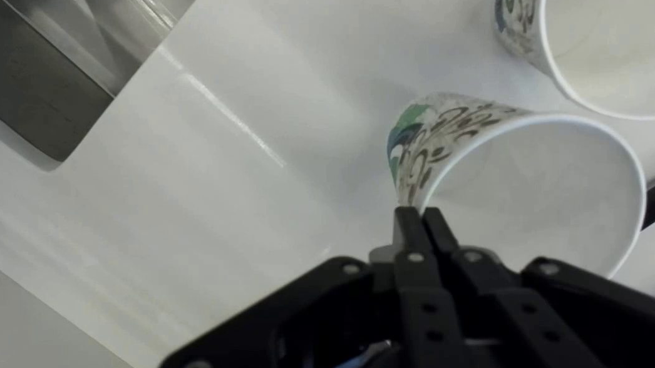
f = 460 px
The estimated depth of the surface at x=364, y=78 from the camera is 29.4 cm.
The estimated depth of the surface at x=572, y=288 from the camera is 11.1 cm.
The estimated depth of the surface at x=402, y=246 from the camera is 13.8 cm.
